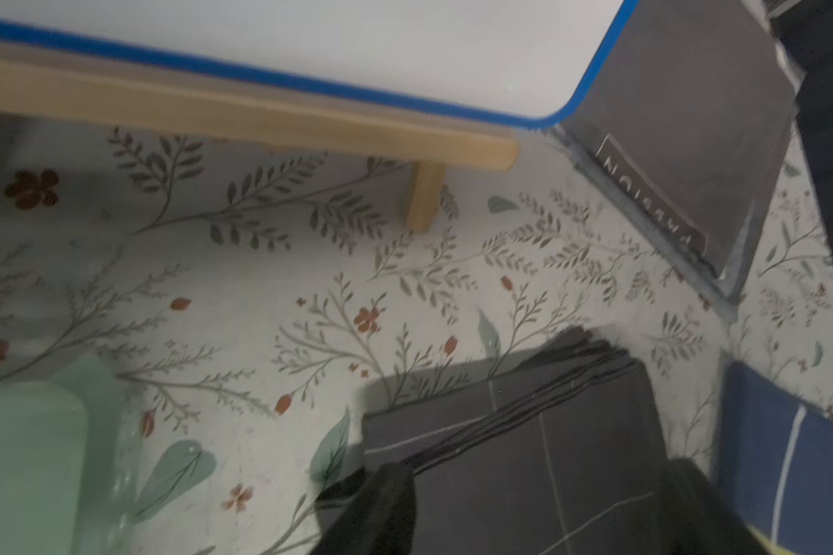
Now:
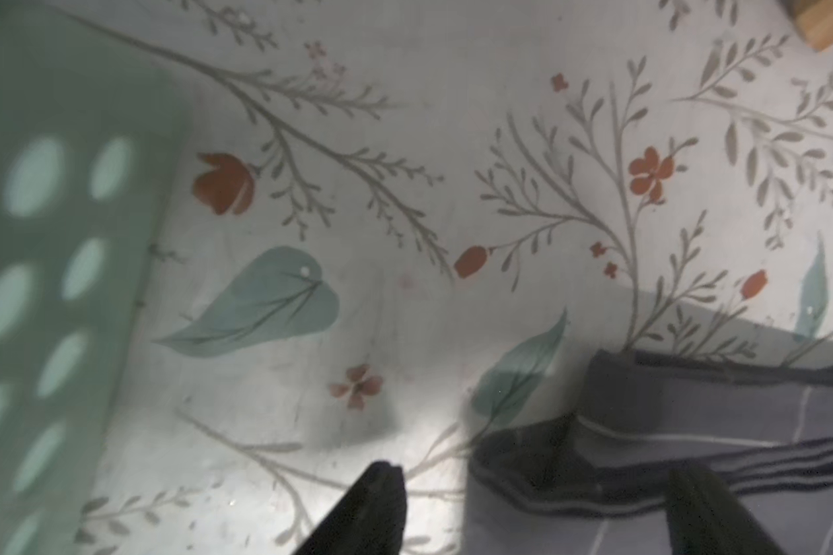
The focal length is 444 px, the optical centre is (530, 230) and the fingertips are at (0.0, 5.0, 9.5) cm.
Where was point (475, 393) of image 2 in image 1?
[310, 472]
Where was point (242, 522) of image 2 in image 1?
out of view
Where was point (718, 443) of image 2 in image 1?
[447, 430]
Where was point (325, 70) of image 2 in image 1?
[177, 350]
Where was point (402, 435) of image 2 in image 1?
[274, 514]
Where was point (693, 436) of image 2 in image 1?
[431, 432]
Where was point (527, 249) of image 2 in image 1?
[313, 384]
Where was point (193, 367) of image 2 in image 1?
[140, 528]
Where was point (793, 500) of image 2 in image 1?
[502, 439]
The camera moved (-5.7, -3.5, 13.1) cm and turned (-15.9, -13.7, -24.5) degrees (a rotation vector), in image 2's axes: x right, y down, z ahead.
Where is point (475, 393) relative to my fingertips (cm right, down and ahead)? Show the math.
Match in image 1: (310, 472)
Lens distortion: small, but non-square pixels can throw off triangulation
Estimated depth ~ 11.2 cm
Right of the camera ~ -1.4 cm
Down from the camera ~ 3.8 cm
From the fingertips = (right, down, depth) - fingertips = (-1.4, 3.8, 11.2) - (0.0, 5.0, 9.5) = (-1.4, -1.2, 1.7) cm
Between the fingers? no
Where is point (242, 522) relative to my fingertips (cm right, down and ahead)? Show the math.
Match in image 1: out of view, so can't triangulate
Estimated depth ~ 10.1 cm
Right of the camera ~ -6.6 cm
Down from the camera ~ 6.2 cm
From the fingertips = (right, down, depth) - fingertips = (-6.6, 6.2, 10.1) - (0.0, 5.0, 9.5) = (-6.6, 1.2, 0.6) cm
Between the fingers? no
